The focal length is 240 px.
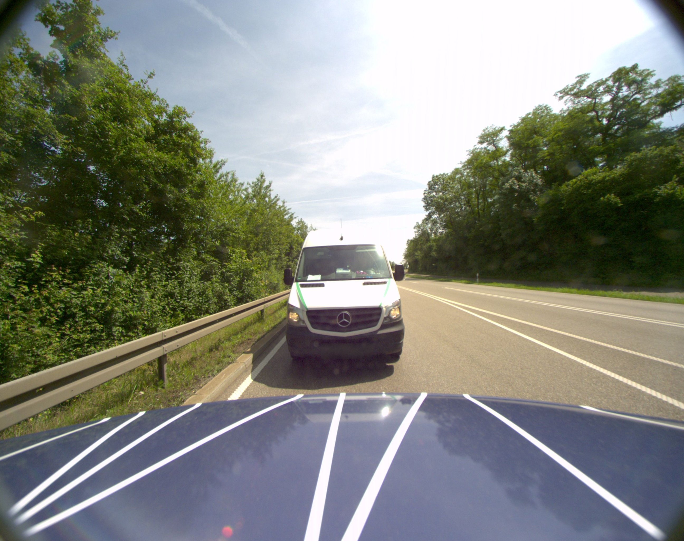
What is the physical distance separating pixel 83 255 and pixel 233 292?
5139mm

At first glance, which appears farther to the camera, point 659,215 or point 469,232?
point 469,232

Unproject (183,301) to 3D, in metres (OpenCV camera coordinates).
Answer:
(-4.63, 0.83, 6.98)

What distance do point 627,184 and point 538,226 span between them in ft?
22.8

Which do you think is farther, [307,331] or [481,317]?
[481,317]

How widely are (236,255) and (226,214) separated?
1819 mm

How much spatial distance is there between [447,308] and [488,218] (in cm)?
3322

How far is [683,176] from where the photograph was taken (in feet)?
50.8

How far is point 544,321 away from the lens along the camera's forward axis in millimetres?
7207

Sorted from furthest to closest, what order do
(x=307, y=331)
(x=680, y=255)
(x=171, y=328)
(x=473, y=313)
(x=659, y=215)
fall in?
(x=659, y=215) → (x=680, y=255) → (x=473, y=313) → (x=171, y=328) → (x=307, y=331)

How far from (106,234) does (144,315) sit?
1.93 metres

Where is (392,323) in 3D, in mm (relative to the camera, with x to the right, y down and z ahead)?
(737, 756, 3625)

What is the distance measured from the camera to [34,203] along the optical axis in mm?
4441

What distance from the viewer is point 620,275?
17547 mm

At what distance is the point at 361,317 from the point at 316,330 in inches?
26.3

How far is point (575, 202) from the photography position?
1861 centimetres

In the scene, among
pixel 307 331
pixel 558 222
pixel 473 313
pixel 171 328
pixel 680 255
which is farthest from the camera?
pixel 558 222

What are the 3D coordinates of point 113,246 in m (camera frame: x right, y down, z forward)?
(-5.06, -0.59, 5.29)

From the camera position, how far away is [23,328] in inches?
138

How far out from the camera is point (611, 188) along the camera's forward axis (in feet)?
65.2

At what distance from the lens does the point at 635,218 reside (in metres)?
16.4

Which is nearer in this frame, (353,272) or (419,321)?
(353,272)

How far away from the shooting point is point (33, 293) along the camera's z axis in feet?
13.1
